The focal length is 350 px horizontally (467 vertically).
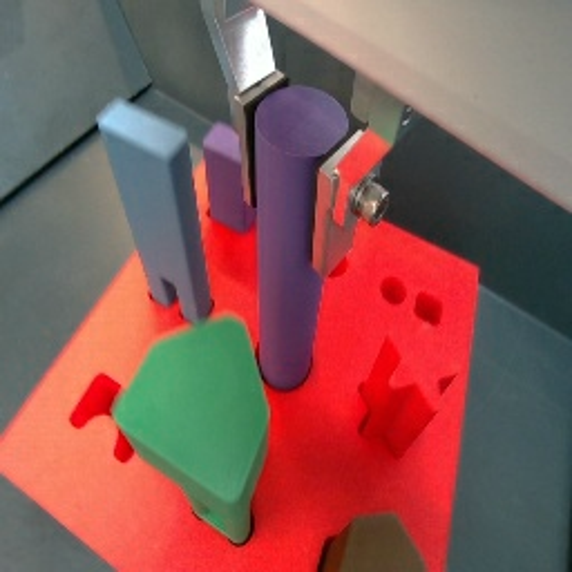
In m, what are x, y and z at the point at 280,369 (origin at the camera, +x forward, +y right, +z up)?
(0.199, 0.000, -0.036)

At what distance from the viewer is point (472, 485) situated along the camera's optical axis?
0.237 m

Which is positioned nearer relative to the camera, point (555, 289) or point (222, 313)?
point (222, 313)

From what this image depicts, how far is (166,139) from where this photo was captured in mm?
150

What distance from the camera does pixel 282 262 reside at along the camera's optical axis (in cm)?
14.9

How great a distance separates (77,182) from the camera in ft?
1.149

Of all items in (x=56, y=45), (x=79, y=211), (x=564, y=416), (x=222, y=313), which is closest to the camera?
(x=222, y=313)

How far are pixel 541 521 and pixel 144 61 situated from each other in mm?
509

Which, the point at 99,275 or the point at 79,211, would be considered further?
the point at 79,211

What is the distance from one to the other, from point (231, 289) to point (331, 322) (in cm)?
7.0

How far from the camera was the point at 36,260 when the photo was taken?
0.304 m

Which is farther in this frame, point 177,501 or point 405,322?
point 405,322

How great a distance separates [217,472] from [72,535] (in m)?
0.183

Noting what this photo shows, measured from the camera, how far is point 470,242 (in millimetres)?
309

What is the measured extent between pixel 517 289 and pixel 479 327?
1.76 inches

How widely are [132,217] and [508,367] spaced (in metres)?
0.291

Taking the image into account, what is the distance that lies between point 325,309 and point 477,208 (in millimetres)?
163

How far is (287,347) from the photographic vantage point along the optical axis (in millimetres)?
187

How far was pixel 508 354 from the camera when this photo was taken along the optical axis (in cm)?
28.5

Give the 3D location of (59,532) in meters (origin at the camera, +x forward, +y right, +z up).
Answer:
(0.212, -0.135, -0.114)

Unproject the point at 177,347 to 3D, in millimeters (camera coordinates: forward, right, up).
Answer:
(104, -31, -14)

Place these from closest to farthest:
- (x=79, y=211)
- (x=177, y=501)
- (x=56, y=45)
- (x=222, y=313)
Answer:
(x=177, y=501) < (x=222, y=313) < (x=79, y=211) < (x=56, y=45)

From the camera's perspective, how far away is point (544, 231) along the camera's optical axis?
0.904 feet
